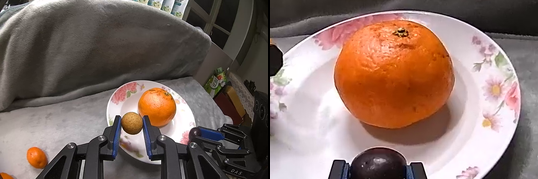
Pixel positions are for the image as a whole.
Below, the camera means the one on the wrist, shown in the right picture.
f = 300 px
Query: Can I get the width of the large orange located at (394, 73)? Roughly is fine. Write numbers in words.
Result: Seven centimetres.
Query: which of the large orange located at (394, 73) and the white floral plate located at (301, 138) does the camera see from farther away
Result: The white floral plate.
